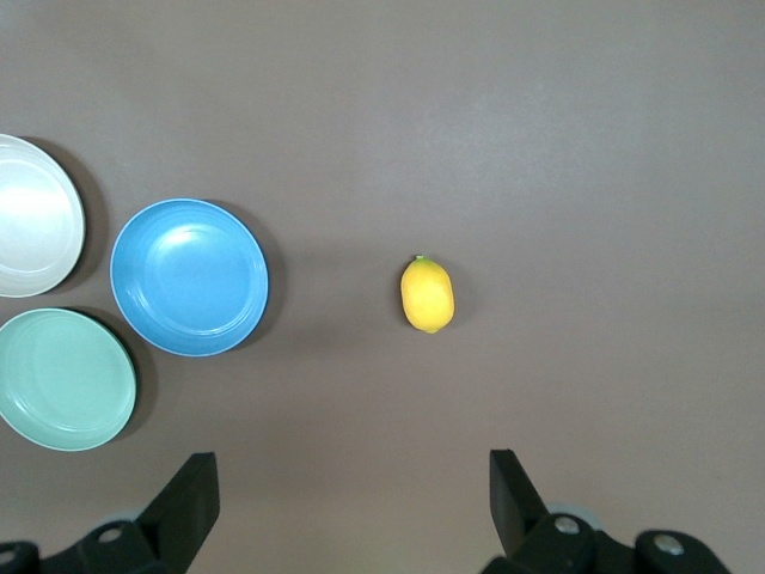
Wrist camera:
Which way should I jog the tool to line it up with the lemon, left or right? right
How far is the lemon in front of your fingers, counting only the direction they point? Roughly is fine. 37 cm
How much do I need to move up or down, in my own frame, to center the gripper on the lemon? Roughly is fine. up 1 cm
